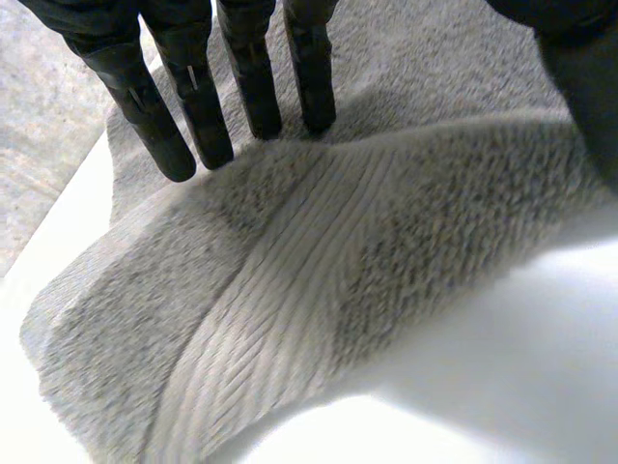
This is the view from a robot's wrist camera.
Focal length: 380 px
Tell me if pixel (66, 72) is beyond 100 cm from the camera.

No.

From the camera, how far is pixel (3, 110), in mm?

549 mm.

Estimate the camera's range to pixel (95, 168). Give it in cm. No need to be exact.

55 cm.

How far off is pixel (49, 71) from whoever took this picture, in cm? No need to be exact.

59 cm.

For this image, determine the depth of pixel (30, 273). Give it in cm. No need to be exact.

48 cm.

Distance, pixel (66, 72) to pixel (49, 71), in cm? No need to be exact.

2 cm.

